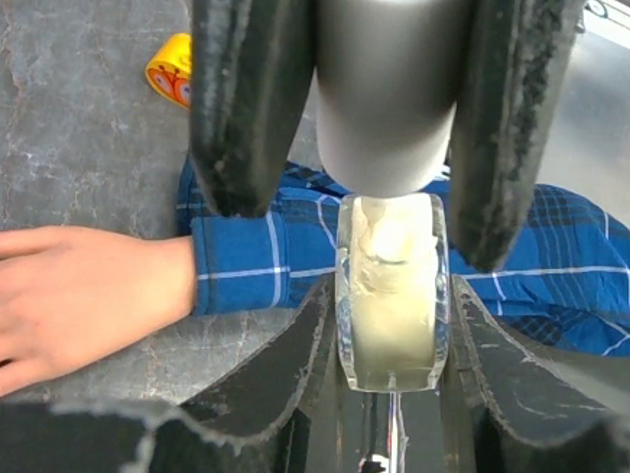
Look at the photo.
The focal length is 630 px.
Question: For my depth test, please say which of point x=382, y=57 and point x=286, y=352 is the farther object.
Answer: Point x=286, y=352.

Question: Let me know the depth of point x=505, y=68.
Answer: Approximately 4.4 centimeters.

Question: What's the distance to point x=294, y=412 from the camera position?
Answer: Approximately 7.2 centimeters.

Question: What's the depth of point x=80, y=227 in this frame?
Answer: Approximately 38.7 centimeters.

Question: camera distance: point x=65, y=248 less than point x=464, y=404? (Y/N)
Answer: N.

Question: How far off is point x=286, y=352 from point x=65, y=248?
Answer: Approximately 30.2 centimeters.

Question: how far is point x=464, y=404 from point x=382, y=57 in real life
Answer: Approximately 4.6 centimeters.

